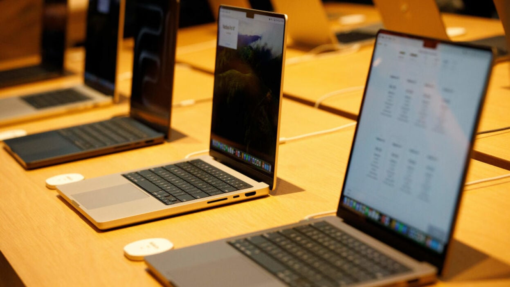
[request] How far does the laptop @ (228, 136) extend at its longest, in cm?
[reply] Approximately 33.9 centimeters.
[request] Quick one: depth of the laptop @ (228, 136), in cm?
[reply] Approximately 121.3 centimeters.
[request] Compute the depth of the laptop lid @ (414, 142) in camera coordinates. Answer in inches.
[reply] Approximately 37.6 inches.
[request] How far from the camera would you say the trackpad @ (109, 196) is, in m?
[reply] Approximately 1.149 meters.
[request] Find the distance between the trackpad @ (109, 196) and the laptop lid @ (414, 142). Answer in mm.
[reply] Approximately 396 millimeters.
